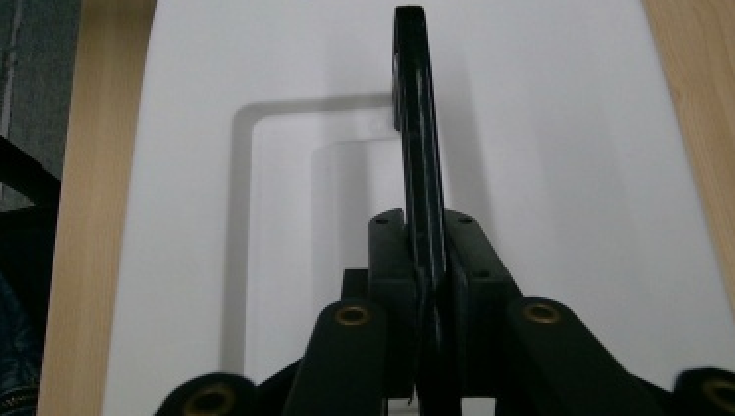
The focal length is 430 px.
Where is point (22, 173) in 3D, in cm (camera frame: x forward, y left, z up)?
(49.4, 38.6, 3.9)

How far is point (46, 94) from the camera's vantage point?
112.4 cm

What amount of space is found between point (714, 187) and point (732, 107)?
6.0 cm

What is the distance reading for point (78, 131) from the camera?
32.2 cm

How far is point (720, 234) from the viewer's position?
0.258 metres

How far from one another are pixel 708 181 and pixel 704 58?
0.092 m

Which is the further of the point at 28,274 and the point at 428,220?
the point at 28,274

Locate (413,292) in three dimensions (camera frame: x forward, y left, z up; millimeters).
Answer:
(75, -8, -15)

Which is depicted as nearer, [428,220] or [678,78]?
[428,220]

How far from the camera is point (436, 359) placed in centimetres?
8.0

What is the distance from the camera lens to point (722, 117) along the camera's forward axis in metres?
0.278

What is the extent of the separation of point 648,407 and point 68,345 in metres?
0.326

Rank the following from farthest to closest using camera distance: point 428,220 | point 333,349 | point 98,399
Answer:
point 98,399 > point 428,220 > point 333,349

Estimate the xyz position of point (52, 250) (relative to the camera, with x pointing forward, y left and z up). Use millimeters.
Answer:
(397, 284, -39)

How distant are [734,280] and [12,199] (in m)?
1.304

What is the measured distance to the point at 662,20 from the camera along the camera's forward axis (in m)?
0.302

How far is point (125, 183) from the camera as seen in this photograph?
307mm

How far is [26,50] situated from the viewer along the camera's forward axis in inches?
46.05

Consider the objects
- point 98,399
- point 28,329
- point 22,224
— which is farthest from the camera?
point 22,224

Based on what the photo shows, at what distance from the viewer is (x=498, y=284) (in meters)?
0.073

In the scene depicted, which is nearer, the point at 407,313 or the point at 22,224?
the point at 407,313

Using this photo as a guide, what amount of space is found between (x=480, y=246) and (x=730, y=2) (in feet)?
1.169

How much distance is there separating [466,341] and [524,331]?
0.013 m
